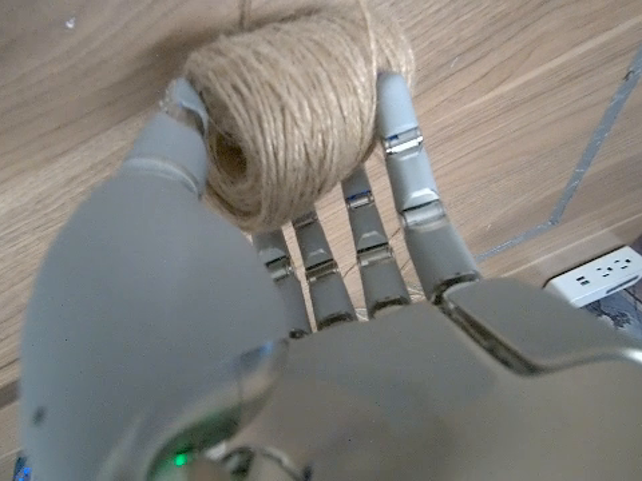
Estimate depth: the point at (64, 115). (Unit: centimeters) 14.5 centimeters
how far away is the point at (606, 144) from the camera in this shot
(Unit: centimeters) 35.0 centimeters
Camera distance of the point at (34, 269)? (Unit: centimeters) 19.5 centimeters
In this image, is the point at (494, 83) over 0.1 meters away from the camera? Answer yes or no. yes
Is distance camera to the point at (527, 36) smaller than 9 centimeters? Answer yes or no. no
